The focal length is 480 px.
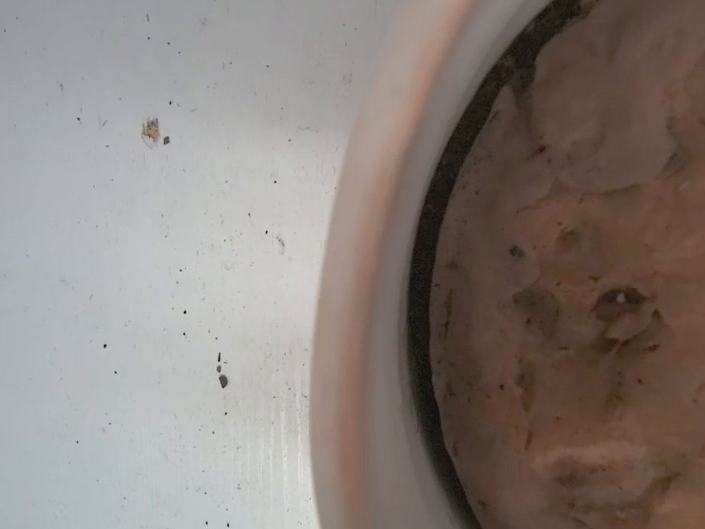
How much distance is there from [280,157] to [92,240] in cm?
9.2

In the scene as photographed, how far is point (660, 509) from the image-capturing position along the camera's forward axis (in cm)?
10.2

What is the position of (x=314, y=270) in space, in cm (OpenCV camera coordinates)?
(-1.4, 0.3, 20.8)

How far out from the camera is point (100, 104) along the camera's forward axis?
8.57 inches

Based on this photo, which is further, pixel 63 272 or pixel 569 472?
pixel 63 272

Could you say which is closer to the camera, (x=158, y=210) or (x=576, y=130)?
(x=576, y=130)

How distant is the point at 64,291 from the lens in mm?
229

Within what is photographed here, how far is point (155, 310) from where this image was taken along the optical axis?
0.729ft

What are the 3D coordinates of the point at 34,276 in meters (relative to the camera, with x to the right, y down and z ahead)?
(-0.141, 0.006, 0.231)

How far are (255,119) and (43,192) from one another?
0.333 ft

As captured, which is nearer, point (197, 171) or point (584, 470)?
point (584, 470)

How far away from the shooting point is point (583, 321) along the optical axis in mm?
103

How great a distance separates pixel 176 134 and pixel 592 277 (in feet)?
0.577

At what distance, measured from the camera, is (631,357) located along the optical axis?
101 millimetres

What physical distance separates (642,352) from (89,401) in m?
0.231

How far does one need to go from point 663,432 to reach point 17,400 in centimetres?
26.7

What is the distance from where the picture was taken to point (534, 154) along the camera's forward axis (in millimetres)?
100

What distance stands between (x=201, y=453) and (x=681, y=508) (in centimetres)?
19.3

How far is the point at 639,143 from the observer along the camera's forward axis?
0.308 ft

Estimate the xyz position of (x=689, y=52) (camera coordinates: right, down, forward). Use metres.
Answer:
(0.066, -0.039, 0.090)

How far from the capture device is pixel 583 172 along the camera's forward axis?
97 mm
